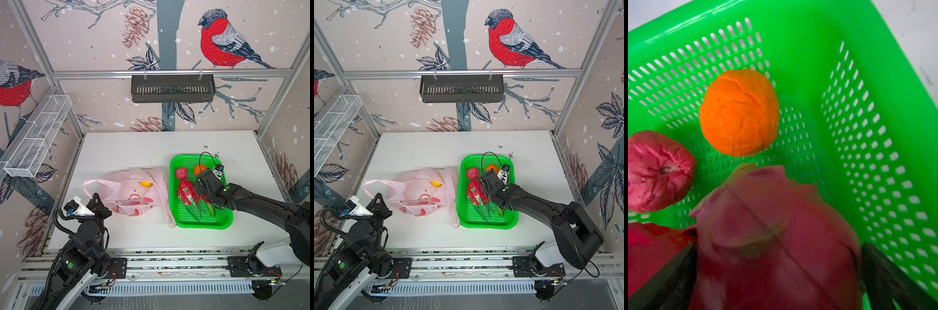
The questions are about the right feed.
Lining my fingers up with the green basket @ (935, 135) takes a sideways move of 0.07 m to the right.
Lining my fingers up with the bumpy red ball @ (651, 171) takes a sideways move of 0.11 m to the left.
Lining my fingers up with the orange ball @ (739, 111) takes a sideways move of 0.03 m to the left.
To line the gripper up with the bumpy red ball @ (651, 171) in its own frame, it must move 0.01 m up.
